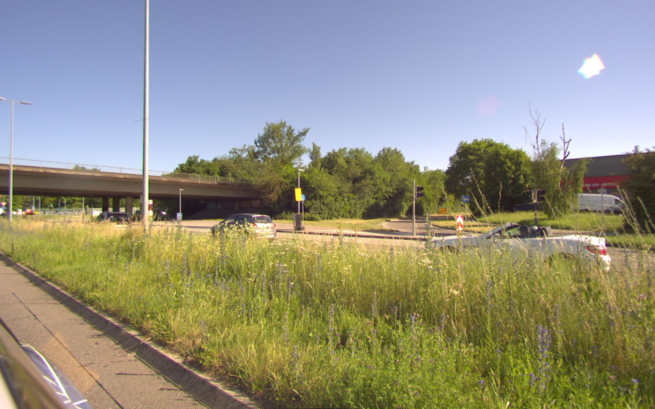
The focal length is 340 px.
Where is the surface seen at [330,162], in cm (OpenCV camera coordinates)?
(165, -802, 6820)

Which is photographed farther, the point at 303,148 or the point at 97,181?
the point at 303,148

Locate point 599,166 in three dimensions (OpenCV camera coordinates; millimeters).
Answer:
(35645, -4602, 43766)

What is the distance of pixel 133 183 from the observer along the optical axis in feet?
161

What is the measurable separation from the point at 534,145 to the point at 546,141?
1.41 meters

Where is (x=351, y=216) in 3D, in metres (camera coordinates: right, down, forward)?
(5.15, 2.38, 60.76)

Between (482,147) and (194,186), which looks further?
(482,147)

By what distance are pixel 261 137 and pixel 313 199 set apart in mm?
13523

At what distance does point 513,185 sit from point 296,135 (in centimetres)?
3426

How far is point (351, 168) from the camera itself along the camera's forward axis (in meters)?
63.2

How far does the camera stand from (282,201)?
188 ft

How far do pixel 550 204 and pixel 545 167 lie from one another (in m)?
4.65

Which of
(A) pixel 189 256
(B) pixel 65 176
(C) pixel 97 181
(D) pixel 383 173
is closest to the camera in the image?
(A) pixel 189 256

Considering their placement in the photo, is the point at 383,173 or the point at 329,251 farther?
the point at 383,173

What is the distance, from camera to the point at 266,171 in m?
51.9

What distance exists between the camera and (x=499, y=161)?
4723 centimetres

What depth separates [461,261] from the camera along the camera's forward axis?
27.9 ft

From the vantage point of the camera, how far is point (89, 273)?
6.43 m

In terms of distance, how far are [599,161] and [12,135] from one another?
6249 cm

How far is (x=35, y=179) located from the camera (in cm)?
4139

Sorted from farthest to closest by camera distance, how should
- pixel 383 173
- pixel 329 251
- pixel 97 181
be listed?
pixel 383 173 → pixel 97 181 → pixel 329 251

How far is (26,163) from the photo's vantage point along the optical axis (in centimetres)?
3912

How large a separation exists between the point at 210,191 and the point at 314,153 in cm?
2203
